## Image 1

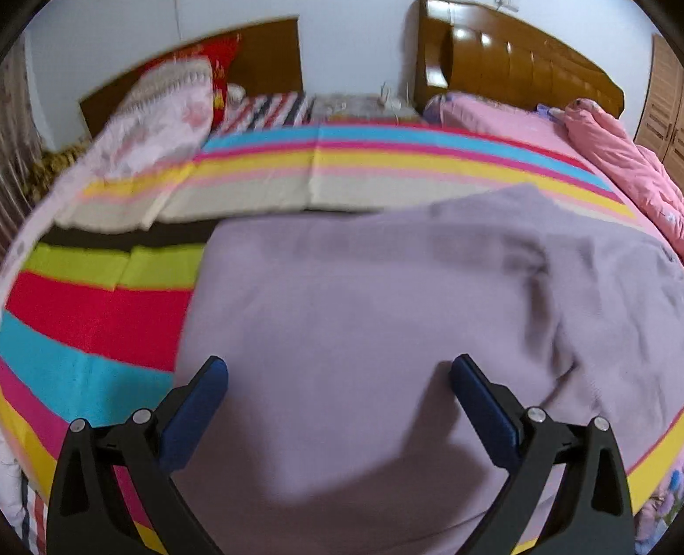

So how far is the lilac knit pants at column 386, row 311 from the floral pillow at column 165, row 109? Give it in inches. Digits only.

43.8

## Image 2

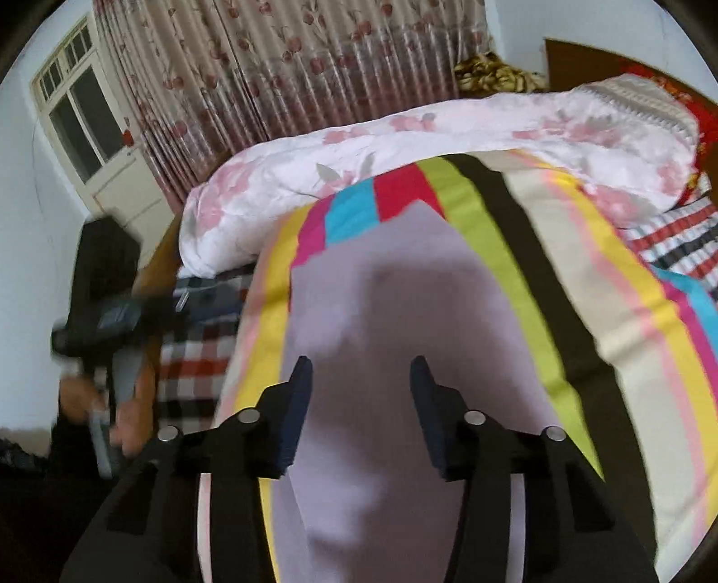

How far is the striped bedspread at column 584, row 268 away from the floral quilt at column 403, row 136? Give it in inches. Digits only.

19.6

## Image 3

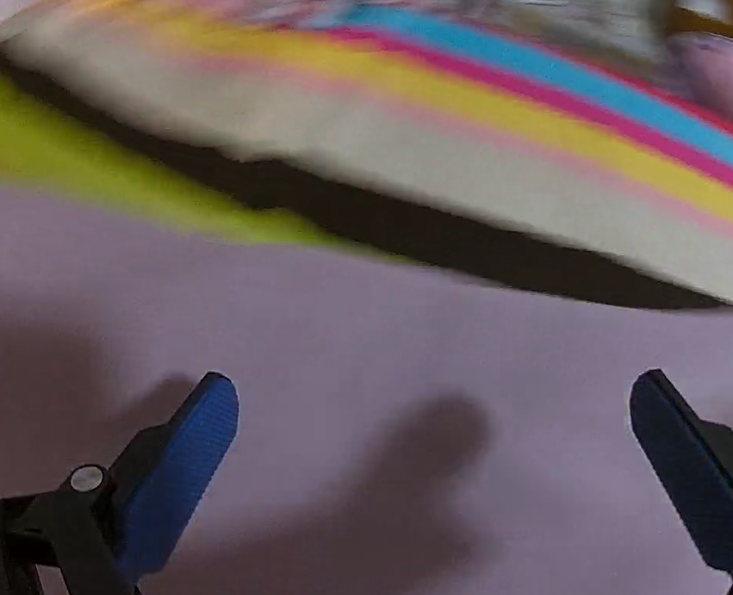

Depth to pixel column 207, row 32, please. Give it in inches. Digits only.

11.1

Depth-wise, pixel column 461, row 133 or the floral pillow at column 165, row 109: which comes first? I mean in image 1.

pixel column 461, row 133

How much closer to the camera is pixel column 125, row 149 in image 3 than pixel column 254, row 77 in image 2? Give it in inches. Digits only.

38.4

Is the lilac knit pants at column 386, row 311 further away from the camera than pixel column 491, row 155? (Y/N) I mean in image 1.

N

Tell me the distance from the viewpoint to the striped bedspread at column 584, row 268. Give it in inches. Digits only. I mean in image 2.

7.9

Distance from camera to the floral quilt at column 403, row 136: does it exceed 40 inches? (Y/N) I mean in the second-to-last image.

N

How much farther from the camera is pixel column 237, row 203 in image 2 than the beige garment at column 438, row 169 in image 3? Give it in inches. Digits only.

15.3

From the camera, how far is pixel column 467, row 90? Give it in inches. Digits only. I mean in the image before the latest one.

52.9

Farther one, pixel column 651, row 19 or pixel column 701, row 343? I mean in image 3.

pixel column 651, row 19

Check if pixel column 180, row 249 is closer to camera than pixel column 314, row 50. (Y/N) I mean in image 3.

Y

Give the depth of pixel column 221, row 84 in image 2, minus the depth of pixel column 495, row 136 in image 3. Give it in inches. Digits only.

35.3

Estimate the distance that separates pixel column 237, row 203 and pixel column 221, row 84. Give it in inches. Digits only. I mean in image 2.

48.4

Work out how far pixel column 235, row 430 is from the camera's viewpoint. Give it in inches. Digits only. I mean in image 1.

3.5

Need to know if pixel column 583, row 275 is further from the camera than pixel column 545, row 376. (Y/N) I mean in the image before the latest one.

Y

